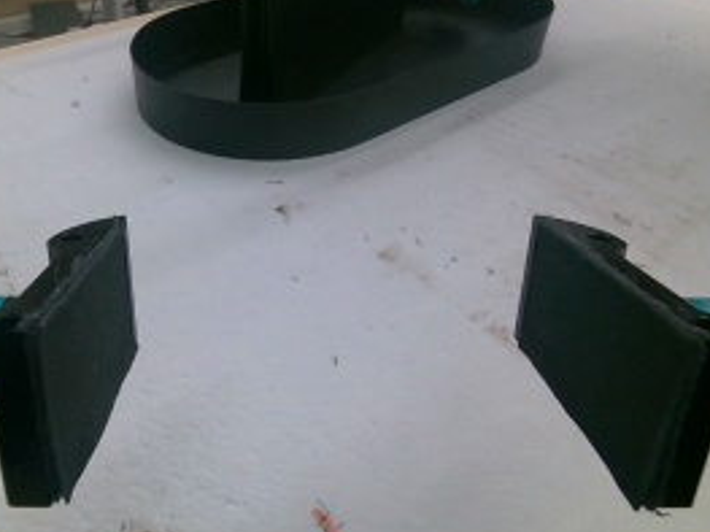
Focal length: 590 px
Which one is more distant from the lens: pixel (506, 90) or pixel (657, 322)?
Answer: Pixel (506, 90) is further.
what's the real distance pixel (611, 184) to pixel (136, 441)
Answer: Somewhere around 9.4 inches.
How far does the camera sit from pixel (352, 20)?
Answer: About 13.8 inches from the camera.
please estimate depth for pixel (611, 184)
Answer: It's 11.4 inches away.
